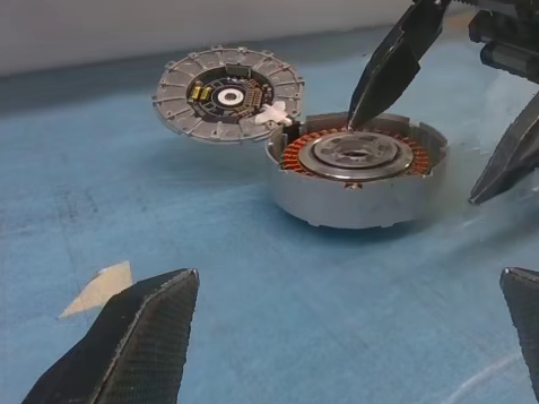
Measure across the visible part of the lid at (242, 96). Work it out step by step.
Physical size ≈ 8.8 cm
Endpoints: (157, 92), (301, 99)
Size in pixels = √((301 - 157)² + (99 - 92)²) = 144 px
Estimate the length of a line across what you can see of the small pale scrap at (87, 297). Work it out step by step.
Physical size ≈ 3.6 cm
Endpoints: (60, 317), (130, 267)
Size in pixels = √((130 - 60)² + (317 - 267)²) = 86 px
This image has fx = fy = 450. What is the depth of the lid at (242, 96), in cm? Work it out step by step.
Depth = focal length · physical size / size in pixels = 450 · 8.8 / 144 = 27.5 cm
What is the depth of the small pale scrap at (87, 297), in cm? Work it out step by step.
Depth = focal length · physical size / size in pixels = 450 · 3.6 / 86 = 18.8 cm
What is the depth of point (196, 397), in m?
0.150
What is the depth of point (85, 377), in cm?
6.3
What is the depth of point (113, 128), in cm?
36.5
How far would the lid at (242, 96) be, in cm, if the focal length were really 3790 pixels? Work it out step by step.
Depth = focal length · physical size / size in pixels = 3790 · 8.8 / 144 = 231.6 cm
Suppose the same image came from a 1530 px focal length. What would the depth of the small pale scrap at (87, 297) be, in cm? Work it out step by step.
Depth = focal length · physical size / size in pixels = 1530 · 3.6 / 86 = 64.0 cm
